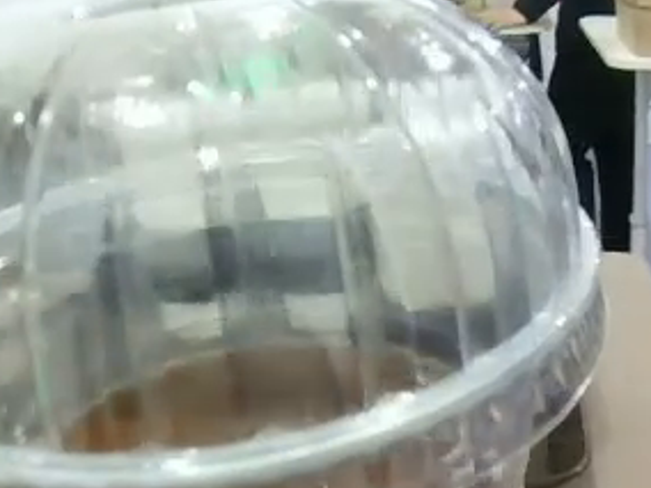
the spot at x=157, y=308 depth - 8 cm.
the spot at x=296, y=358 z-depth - 8 cm.
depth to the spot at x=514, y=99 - 9 cm.
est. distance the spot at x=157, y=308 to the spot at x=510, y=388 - 4 cm.
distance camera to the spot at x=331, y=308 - 8 cm.
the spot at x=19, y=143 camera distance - 8 cm.
